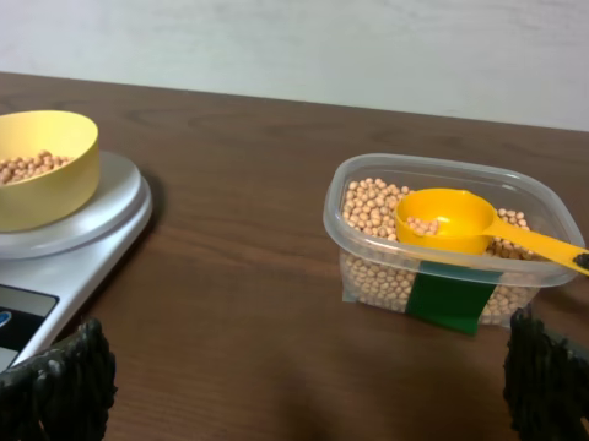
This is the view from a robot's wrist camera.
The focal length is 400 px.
Order the surface at (327, 102) and the surface at (92, 145) by distance to the camera: which is closest?
A: the surface at (327, 102)
B: the surface at (92, 145)
B
Order the surface at (309, 363) and the surface at (179, 132) by distance to the camera: which is closest?
A: the surface at (309, 363)
B: the surface at (179, 132)
A
Order the surface at (431, 228) and the surface at (404, 69) by distance to the camera: which is closest?
A: the surface at (431, 228)
B: the surface at (404, 69)
A
So how far away from us is the surface at (551, 31) in this picture?
A: 27 centimeters
B: 48 centimeters
B
